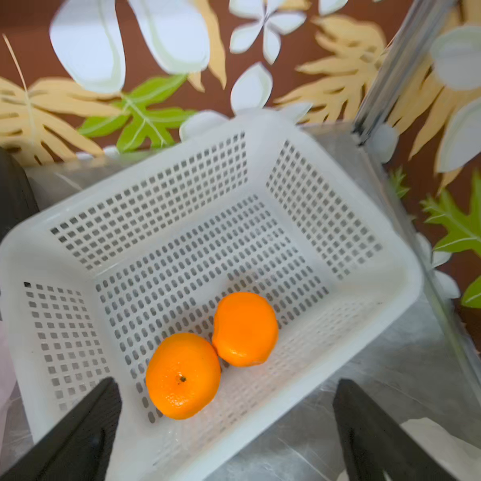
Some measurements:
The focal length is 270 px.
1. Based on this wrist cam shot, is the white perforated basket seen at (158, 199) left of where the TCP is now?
yes
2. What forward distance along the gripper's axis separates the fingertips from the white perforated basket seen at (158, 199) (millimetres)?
about 259 millimetres
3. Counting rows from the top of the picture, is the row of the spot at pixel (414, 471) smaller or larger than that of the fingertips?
larger
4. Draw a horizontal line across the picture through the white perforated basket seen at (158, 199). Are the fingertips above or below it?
below
